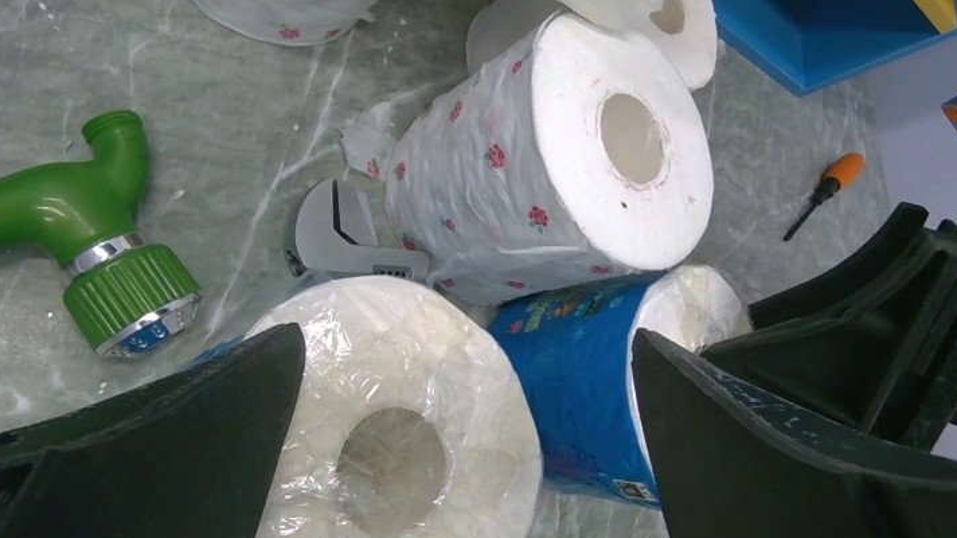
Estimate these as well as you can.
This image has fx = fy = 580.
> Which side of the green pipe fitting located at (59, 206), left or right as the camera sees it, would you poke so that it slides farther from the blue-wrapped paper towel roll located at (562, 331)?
right
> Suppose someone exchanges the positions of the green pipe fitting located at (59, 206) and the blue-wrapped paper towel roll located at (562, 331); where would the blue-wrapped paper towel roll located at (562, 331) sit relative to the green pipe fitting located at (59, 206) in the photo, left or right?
left
